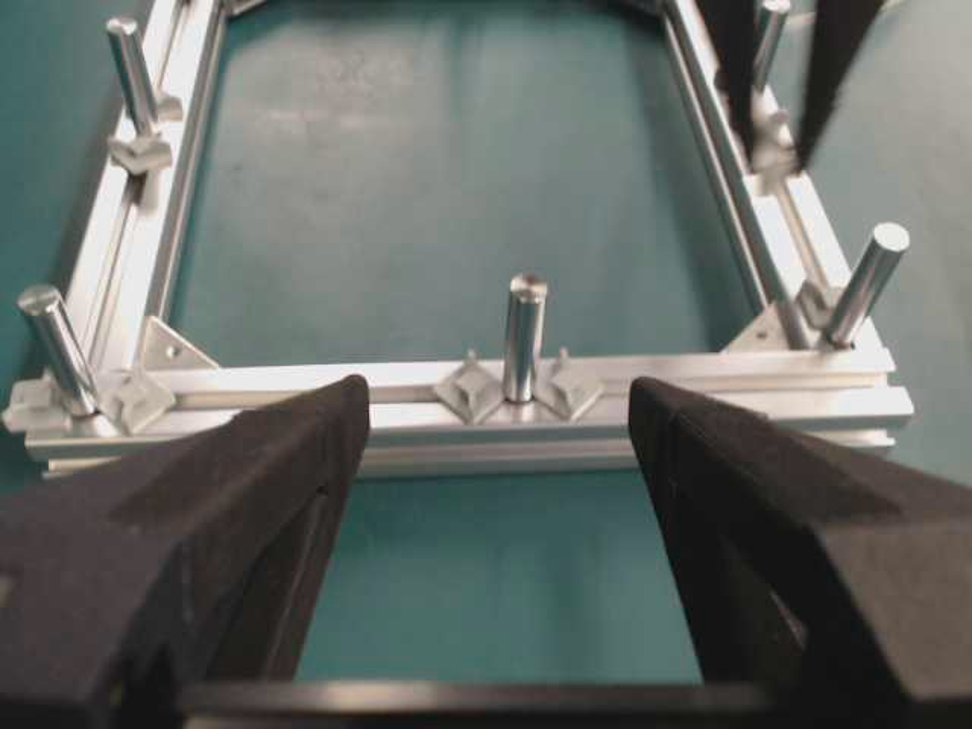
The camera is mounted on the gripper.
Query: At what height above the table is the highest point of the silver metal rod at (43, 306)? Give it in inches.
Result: 3.3 in
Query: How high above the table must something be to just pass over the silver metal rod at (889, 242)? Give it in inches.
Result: 3.2 in
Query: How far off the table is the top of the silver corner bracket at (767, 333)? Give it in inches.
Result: 1.0 in
